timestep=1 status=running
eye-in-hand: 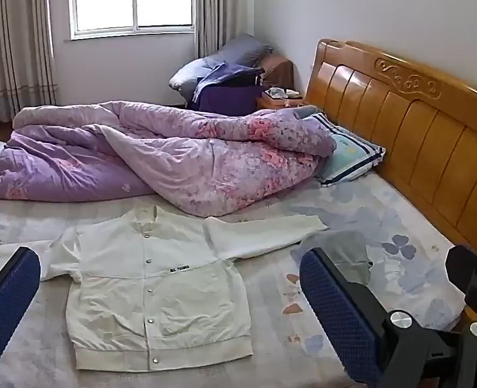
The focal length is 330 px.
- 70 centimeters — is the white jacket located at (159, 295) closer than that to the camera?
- Nope
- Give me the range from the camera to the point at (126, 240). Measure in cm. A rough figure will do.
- 106 centimeters
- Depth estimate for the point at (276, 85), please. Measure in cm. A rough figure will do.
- 270 centimeters
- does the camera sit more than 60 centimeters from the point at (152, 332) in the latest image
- Yep
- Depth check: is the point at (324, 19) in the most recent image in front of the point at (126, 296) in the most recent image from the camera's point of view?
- Nope
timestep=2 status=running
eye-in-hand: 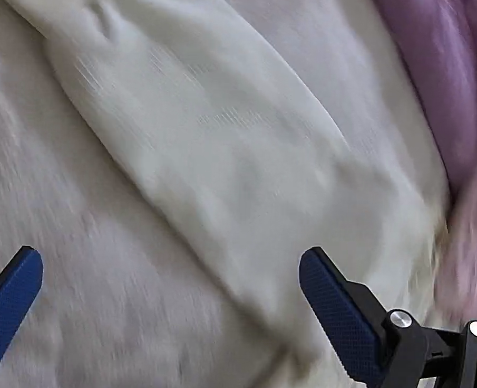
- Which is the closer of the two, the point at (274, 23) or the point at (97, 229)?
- The point at (97, 229)
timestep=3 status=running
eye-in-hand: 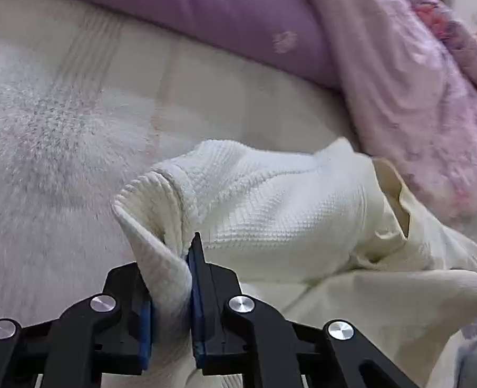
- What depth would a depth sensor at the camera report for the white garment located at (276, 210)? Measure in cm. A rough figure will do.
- 16 centimeters
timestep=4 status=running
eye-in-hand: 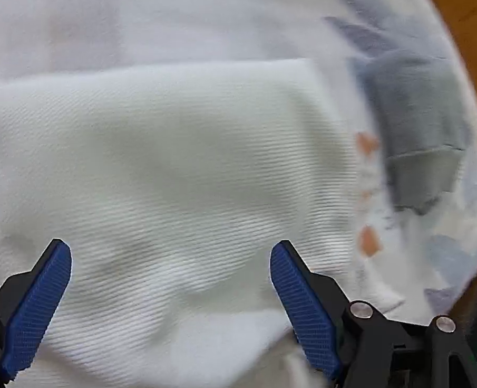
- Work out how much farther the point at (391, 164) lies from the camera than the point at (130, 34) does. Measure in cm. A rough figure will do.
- 18 centimeters
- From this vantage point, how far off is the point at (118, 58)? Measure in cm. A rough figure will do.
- 22 centimeters
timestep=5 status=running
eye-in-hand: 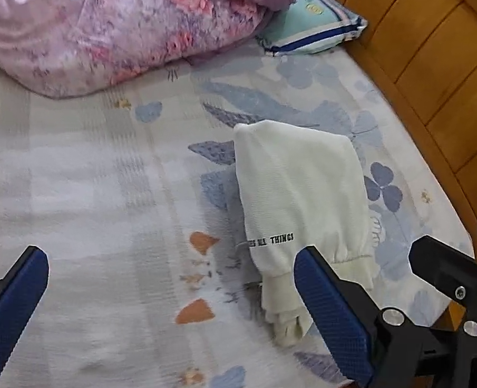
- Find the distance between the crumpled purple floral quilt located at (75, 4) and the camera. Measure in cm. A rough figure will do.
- 57 centimeters
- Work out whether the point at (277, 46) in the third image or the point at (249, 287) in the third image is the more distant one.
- The point at (277, 46) in the third image
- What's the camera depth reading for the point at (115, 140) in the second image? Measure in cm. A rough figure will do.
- 19 centimeters
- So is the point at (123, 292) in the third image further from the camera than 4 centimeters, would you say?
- Yep
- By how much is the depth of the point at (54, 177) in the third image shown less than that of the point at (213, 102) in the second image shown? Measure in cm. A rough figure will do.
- 5 centimeters
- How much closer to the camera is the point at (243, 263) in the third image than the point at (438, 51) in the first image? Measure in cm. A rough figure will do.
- 107 centimeters
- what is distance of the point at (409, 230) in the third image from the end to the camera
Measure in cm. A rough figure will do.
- 24 centimeters
